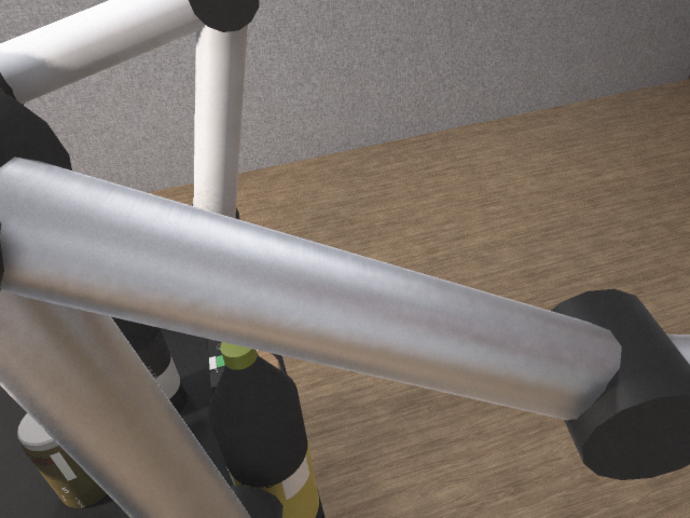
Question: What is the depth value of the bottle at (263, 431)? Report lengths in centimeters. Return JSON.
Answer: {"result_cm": 46.0}

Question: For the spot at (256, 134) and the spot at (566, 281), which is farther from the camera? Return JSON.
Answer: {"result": "spot at (256, 134)"}

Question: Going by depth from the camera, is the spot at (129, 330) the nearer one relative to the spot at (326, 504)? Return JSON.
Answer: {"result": true}

